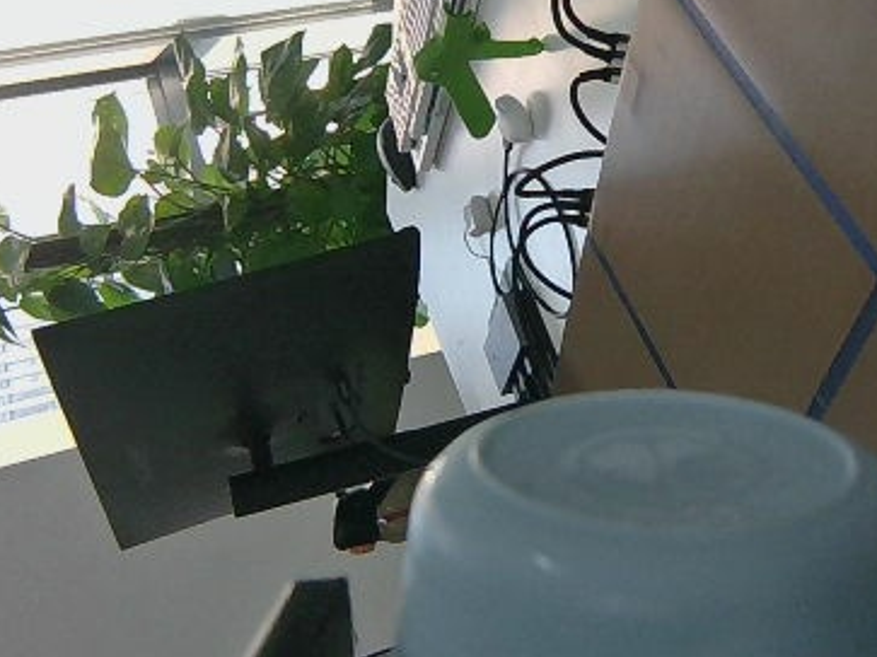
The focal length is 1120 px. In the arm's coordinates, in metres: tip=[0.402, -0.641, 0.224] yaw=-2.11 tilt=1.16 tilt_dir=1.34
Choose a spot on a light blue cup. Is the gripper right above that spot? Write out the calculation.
Light blue cup: pixel (660, 578)
Spot straight below the gripper: right of the picture
Gap right in the picture: about 0.031 m (as if seen from straight overhead; perspective puts the point's pixel left of the landing spot)
Gap up in the picture: about 0.037 m
Picture right, in the arm's axes = (cos(yaw), sin(yaw)) = (cos(-2.11), sin(-2.11)) = (-0.513, -0.858)
Picture up, in the arm's axes = (-sin(yaw), cos(yaw)) = (0.858, -0.513)
Move = gap right * picture right + gap up * picture up = 0.031 * (-0.513, -0.858) + 0.037 * (0.858, -0.513) = (0.016, -0.046) m
Target = tip + move = (0.402, -0.641) + (0.016, -0.046) = (0.418, -0.687) m
Distance to move = sqrt(0.016^2 + (-0.046)^2) = 0.049 m
Lined up (within 0.02 m)? 0.049 >= 0.02, so no
